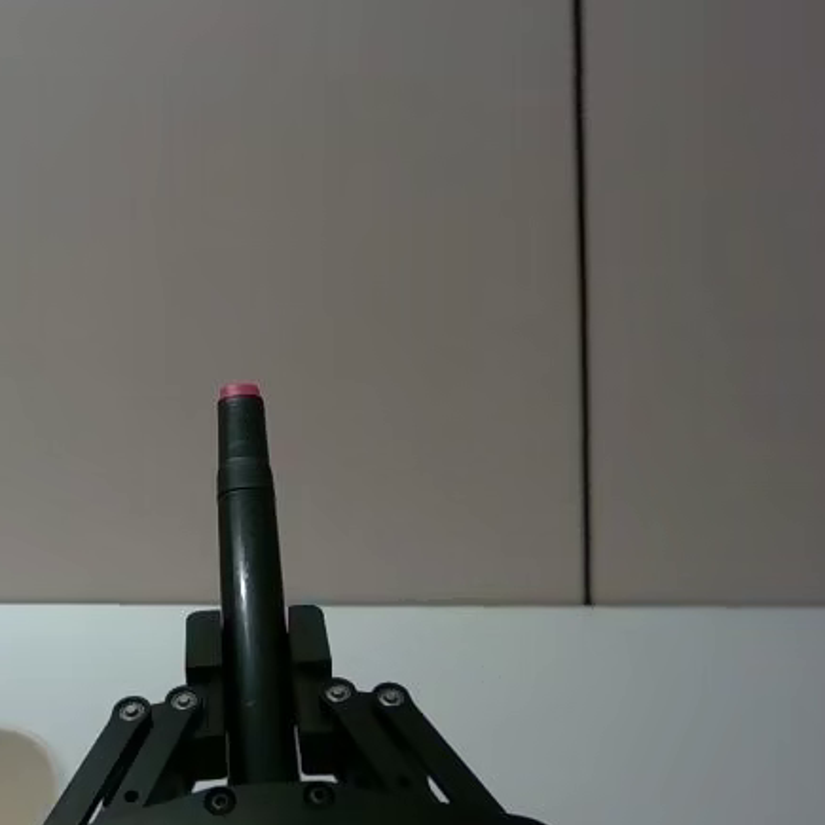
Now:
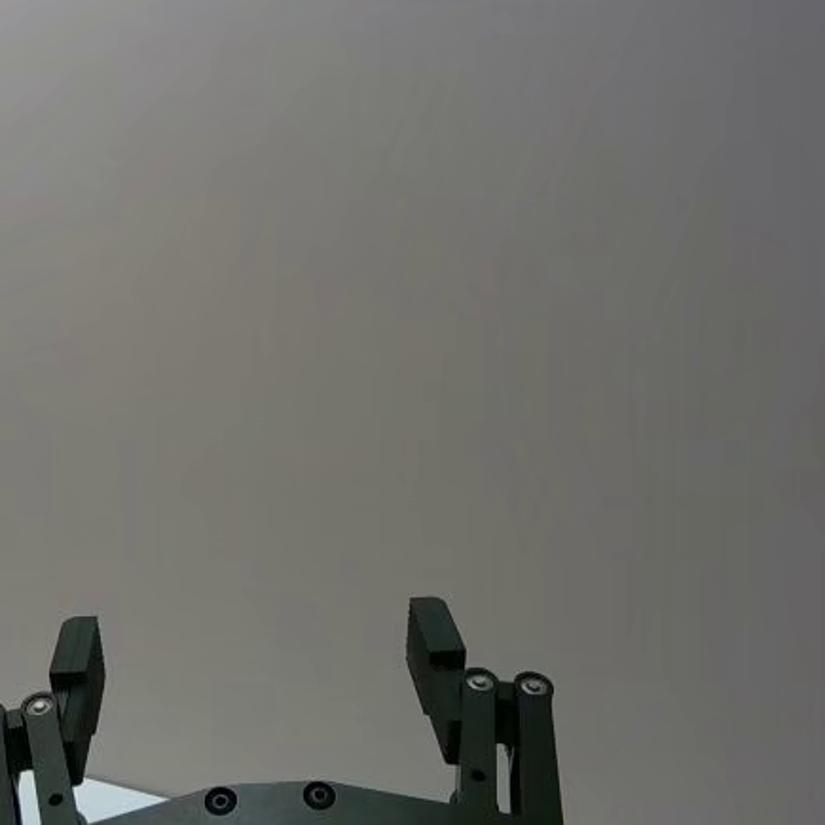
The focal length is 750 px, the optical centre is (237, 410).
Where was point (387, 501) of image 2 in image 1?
[125, 290]
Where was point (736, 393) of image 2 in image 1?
[390, 158]
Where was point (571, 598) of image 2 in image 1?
[284, 353]
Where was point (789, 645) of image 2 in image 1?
[441, 364]
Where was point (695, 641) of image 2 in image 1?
[377, 373]
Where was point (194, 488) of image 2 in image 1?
out of view
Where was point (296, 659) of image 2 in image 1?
[69, 447]
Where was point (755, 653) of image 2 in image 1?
[419, 375]
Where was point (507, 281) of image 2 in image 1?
[201, 69]
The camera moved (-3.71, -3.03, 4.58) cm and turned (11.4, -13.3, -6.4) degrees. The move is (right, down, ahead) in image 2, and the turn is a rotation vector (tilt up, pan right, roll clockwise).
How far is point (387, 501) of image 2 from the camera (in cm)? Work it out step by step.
Same point in image 1: (125, 290)
Lens distortion: small
Without the rotation = (125, 290) rotated by (-11.4, 13.3, 6.4) degrees = (306, 439)
Parallax in x = 306 - 387 = -81 px
Pixels from centre = 306 - 237 = 69 px
Depth = (focal length × move right - pixels from centre × move ahead) / parallax = (750 × (-3.71) - 69 × 4.58) / (-81) = (-2782.5 - 316.02) / (-81) = -3098.52 / (-81) = 38.3 cm
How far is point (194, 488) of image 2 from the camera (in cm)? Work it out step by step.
Same point in image 1: out of view, so can't triangulate
Estimated depth ≈ 43.6 cm
